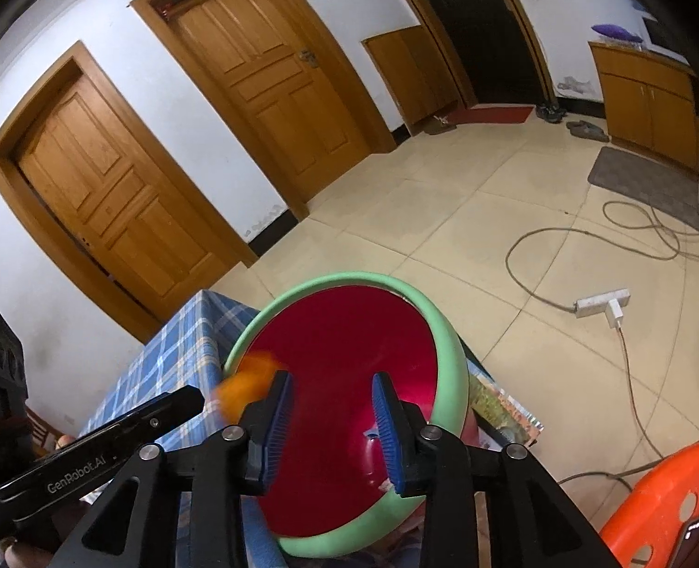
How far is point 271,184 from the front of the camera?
1.662 metres

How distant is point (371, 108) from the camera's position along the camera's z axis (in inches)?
70.75

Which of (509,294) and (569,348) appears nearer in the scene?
(569,348)

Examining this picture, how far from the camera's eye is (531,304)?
69.6 centimetres

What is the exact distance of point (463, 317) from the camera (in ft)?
2.596

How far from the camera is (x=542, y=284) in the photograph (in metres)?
0.711

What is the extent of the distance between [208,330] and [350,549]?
11.23 inches

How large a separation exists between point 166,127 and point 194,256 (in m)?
0.901

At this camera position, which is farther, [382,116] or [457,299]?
[382,116]

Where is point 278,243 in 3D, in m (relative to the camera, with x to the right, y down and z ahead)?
(-0.451, -0.264, 1.783)

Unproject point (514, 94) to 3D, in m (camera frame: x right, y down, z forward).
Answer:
(1.375, -1.590, 1.689)

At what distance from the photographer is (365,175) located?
188.5 centimetres

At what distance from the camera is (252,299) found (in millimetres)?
1473

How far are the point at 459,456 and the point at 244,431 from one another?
0.208 ft

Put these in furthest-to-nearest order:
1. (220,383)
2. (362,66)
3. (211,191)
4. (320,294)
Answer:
1. (362,66)
2. (211,191)
3. (320,294)
4. (220,383)

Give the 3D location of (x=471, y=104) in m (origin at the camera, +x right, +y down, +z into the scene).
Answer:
(1.126, -1.664, 2.083)

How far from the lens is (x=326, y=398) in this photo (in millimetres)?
326

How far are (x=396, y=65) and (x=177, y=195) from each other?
1.831 meters

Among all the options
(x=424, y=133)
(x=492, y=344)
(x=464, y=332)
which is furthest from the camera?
(x=424, y=133)

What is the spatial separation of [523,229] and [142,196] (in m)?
2.039

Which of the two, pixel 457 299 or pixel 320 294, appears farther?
pixel 457 299

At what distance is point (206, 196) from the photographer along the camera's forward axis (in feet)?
4.822

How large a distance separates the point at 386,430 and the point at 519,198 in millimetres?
1231
